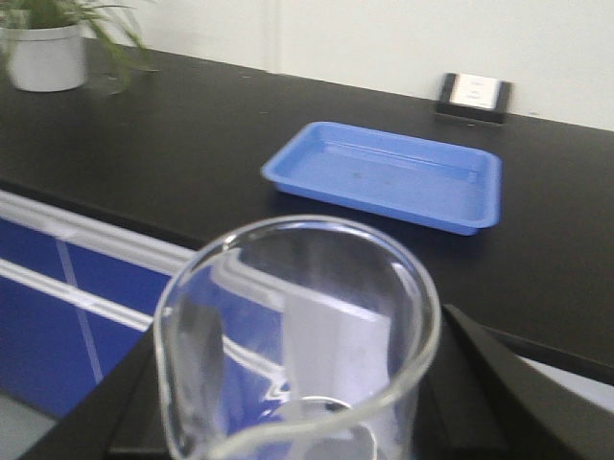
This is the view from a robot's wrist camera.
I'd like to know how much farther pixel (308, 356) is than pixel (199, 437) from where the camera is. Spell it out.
three centimetres
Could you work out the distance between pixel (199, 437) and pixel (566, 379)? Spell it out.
fifty-one centimetres
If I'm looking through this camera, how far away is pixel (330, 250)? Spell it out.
thirteen centimetres
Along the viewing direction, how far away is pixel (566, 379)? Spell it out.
forty-nine centimetres
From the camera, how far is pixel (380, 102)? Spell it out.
one hundred ten centimetres
